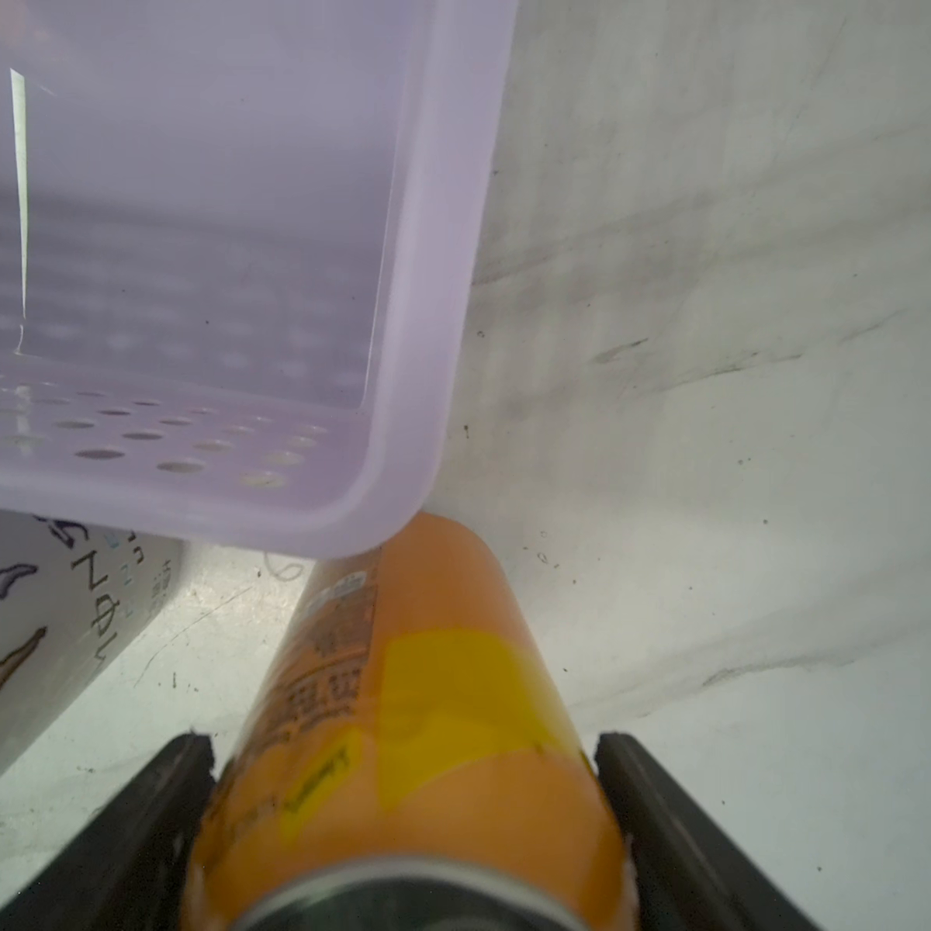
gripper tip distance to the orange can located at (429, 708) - 2.9 centimeters
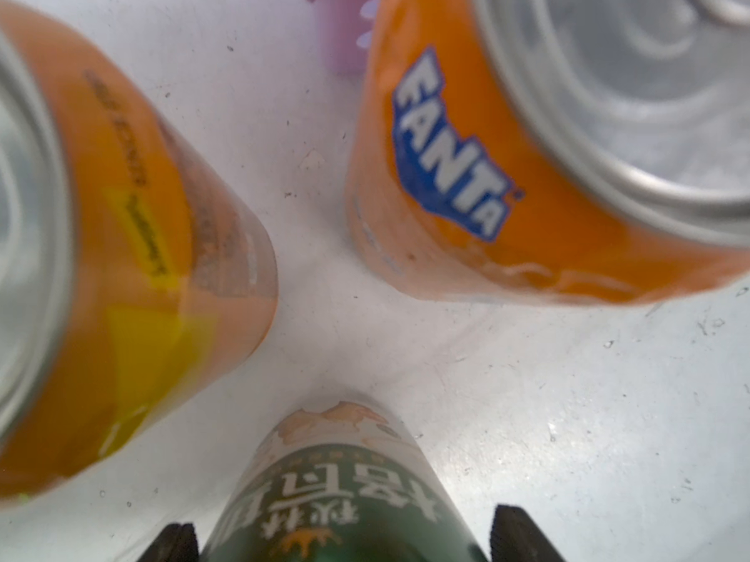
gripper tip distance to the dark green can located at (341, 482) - 2.6 centimeters
